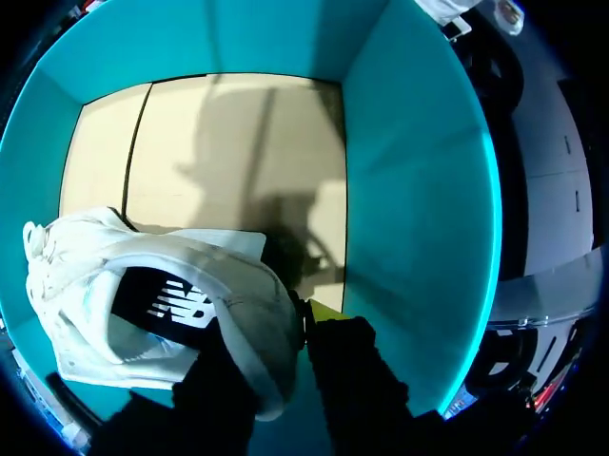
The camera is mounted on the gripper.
Estimate the camera's range to point (438,114). (in cm) Number only.
7
40 centimeters: is point (249,192) farther than that from the camera? Return a boolean.
False
What is the distance between the camera and point (435,311), in cm? Number only.
7
